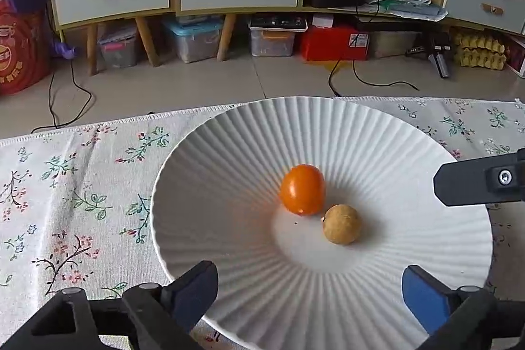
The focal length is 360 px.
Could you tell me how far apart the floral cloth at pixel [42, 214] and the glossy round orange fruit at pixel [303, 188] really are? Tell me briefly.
0.201 m
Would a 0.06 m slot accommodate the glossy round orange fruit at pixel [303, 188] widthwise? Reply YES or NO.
YES.
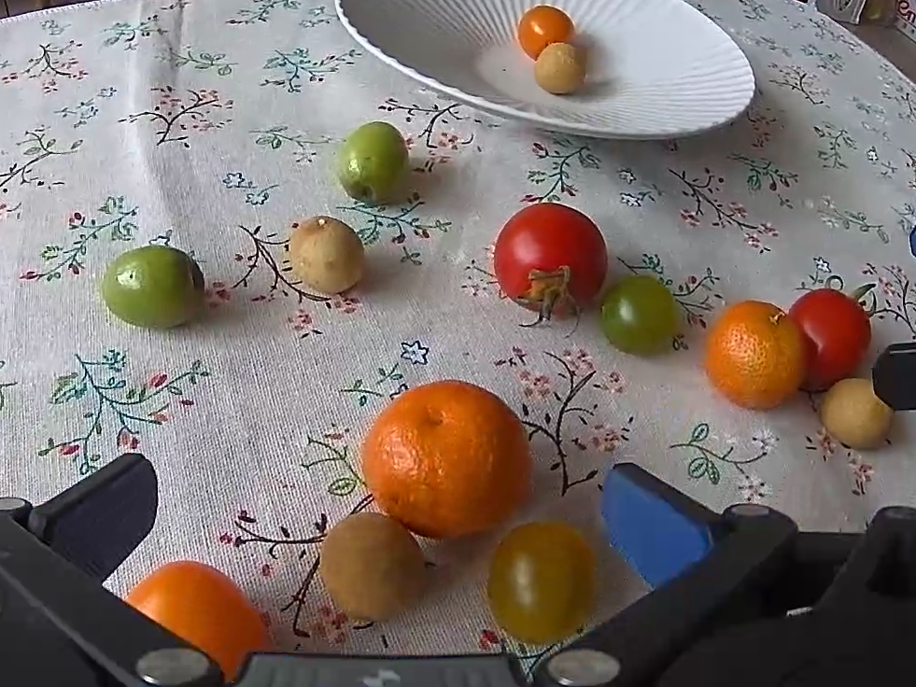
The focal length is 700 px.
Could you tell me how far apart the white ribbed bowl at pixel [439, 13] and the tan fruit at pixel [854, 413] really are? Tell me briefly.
0.276 m
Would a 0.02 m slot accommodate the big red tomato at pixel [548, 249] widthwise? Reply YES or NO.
NO.
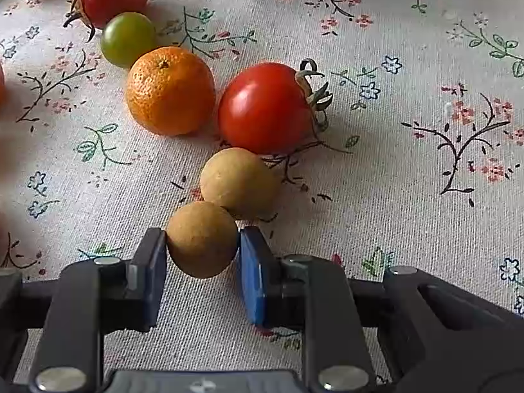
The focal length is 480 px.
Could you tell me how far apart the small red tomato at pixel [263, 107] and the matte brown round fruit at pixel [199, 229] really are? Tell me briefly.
0.057 m
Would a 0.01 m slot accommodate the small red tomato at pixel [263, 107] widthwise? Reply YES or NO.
NO.
